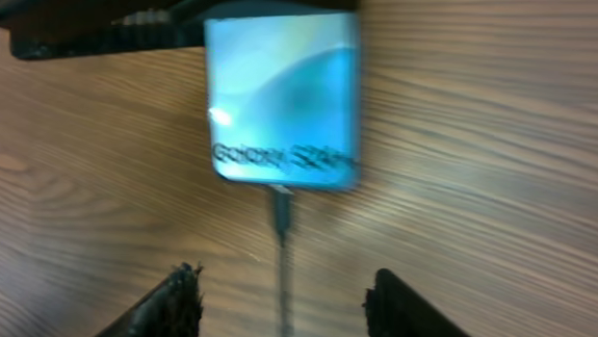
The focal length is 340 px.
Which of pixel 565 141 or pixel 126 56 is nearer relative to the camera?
pixel 565 141

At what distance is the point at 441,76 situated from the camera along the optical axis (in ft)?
0.78

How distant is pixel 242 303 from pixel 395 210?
130mm

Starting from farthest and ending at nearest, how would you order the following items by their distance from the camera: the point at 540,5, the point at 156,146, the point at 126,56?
the point at 126,56 > the point at 156,146 > the point at 540,5

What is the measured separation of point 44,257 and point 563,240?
0.41 m

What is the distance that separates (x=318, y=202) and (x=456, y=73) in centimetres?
13.2

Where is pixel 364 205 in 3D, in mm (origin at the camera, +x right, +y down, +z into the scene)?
(46, 26, 237)

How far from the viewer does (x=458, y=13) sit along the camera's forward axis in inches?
9.55

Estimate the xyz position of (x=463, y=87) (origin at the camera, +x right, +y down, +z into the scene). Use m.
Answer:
(0.113, -0.056, 0.232)

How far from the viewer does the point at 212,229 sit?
0.27 metres

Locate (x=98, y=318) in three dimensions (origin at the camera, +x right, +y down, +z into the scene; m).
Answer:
(-0.170, 0.127, 0.282)

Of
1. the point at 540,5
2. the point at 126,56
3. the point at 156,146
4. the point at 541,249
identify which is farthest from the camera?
the point at 126,56

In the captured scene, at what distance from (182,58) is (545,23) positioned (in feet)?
0.93

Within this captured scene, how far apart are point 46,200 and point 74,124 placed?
79 mm

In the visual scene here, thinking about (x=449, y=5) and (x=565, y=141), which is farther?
(x=449, y=5)

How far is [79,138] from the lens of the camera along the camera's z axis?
1.067ft

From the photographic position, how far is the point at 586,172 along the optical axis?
20.5 centimetres

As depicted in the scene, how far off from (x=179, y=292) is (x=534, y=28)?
26.8 centimetres

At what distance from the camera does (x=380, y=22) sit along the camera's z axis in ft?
0.85

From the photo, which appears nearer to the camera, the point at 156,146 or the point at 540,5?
the point at 540,5

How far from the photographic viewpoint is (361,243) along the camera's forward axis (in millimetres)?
233

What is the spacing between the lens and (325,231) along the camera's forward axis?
9.52 inches

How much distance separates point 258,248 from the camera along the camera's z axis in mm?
253
